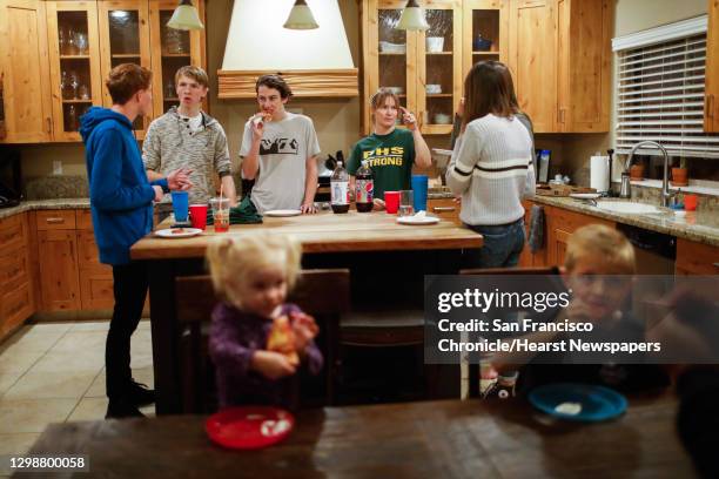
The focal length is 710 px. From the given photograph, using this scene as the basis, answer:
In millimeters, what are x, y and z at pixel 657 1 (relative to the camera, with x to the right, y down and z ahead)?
(1774, -1417, 4215)

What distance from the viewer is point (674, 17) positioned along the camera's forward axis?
4.05 meters

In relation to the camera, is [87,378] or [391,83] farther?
[391,83]

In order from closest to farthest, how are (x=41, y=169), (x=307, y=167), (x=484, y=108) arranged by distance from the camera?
1. (x=484, y=108)
2. (x=307, y=167)
3. (x=41, y=169)

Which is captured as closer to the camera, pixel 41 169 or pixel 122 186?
pixel 122 186

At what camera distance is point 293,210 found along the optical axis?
320 centimetres

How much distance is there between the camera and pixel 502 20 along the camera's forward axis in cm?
505

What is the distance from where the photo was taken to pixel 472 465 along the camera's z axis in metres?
1.06

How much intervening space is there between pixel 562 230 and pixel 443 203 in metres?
0.92

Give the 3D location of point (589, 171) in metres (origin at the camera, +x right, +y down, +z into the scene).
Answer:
(1.68, -0.49, 5.16)

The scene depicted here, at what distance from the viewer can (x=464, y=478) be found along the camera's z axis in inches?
40.5

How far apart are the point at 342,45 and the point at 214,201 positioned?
8.97 feet

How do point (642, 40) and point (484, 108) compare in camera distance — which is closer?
point (484, 108)

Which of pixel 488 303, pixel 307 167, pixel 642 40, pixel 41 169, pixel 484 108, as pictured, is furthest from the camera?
pixel 41 169

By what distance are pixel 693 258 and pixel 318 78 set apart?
2.83 metres

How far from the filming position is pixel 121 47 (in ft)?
15.9

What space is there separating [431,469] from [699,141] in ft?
11.5

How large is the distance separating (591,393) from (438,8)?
4258 mm

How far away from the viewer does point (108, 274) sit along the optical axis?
4695 mm

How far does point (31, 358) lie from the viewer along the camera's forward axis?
3.97 m

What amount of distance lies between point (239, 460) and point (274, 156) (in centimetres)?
253

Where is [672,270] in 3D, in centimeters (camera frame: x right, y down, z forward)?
(130, 13, 295)

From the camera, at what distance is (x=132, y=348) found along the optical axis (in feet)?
13.5
